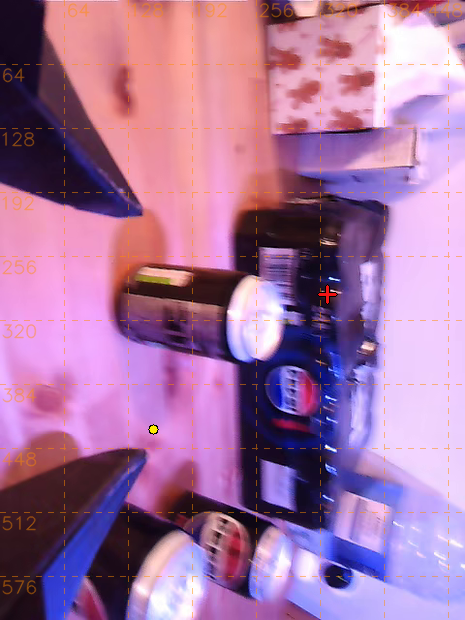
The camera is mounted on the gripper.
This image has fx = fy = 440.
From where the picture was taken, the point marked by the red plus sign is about 442 mm away.
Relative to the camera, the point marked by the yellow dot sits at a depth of 397 mm.
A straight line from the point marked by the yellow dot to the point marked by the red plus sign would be 214 mm long.
